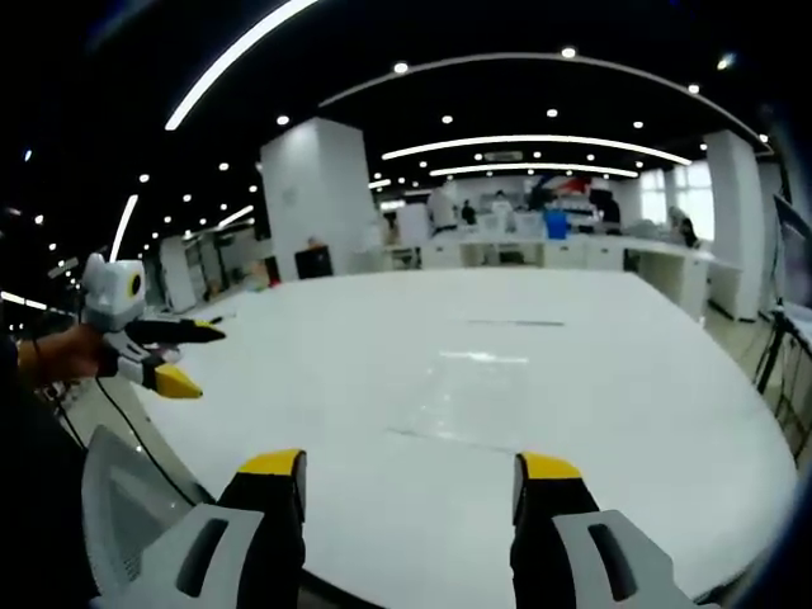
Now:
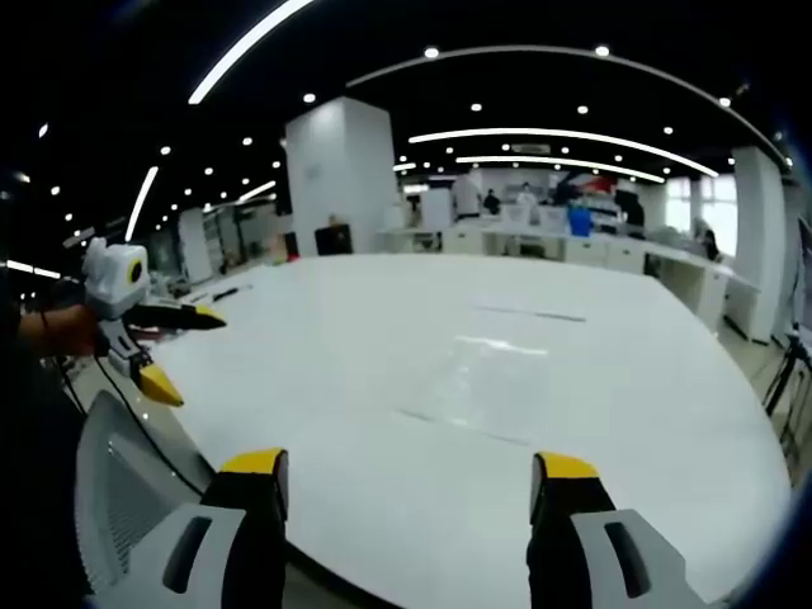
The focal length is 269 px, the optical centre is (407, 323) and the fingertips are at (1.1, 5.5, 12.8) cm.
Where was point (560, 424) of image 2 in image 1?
[544, 428]
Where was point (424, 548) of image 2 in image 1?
[416, 558]
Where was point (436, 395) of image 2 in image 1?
[422, 411]
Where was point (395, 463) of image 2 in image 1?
[385, 479]
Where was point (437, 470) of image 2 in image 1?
[426, 482]
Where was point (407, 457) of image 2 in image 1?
[397, 473]
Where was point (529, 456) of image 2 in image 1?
[511, 457]
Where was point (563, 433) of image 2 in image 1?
[548, 436]
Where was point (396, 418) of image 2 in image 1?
[384, 436]
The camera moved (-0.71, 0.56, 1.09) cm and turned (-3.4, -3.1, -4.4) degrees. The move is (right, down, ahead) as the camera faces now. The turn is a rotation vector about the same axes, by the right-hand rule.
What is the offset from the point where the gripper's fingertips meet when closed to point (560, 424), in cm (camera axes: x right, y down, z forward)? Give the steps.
In image 1: (544, 428)
Lens distortion: too large to triangulate
Depth by eye: about 26.8 cm
Right of the camera: about 18.2 cm
Down from the camera: about 12.0 cm
From the fingertips = (right, down, depth) - fingertips = (18.2, 12.0, 26.8) - (1.1, 5.5, 12.8) = (17.1, 6.5, 14.0) cm
Between the fingers? no
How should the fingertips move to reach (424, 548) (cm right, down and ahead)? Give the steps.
In image 1: (416, 558)
Lens distortion: too large to triangulate
Depth by eye: about 16.3 cm
Right of the camera: about 1.4 cm
Down from the camera: about 18.5 cm
From the fingertips = (right, down, depth) - fingertips = (1.4, 18.5, 16.3) - (1.1, 5.5, 12.8) = (0.3, 13.0, 3.5) cm
Between the fingers? no
